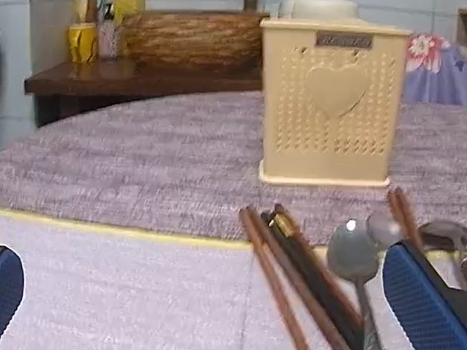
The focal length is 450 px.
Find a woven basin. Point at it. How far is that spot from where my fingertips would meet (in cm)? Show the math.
Where the fingertips would meet: at (202, 234), depth ≈ 13.1 cm
Woven basin: at (163, 40), depth ≈ 101.6 cm
Ahead = object depth - fingertip depth = 101.6 - 13.1 = 88.5 cm
Right of the fingertips ≈ -9.1 cm
Down from the fingertips ≈ -21.1 cm
Straight-line distance = sqrt(ahead^2 + right^2 + down^2) = sqrt(88.5^2 + (-9.1)^2 + (-21.1)^2) = 91.4 cm
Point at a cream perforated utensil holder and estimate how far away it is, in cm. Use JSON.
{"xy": [334, 77], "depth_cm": 39.6}
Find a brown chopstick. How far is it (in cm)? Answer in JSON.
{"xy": [248, 218], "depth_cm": 35.2}
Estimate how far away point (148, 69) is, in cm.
109.0
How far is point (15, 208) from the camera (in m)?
0.367
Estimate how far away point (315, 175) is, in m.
0.428
